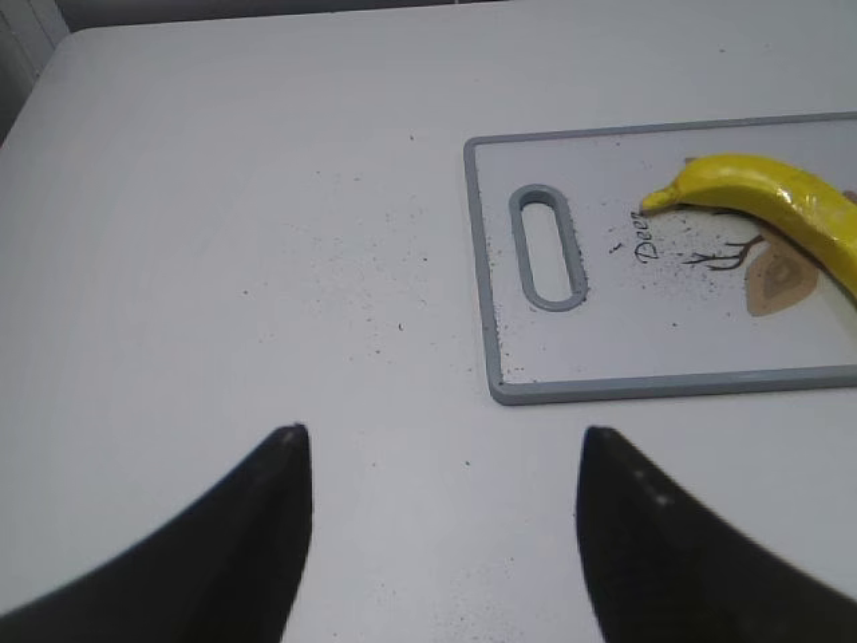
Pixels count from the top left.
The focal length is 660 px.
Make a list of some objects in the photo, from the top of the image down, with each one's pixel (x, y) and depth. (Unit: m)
yellow banana: [796, 201], 0.409 m
white cutting board: [651, 322], 0.395 m

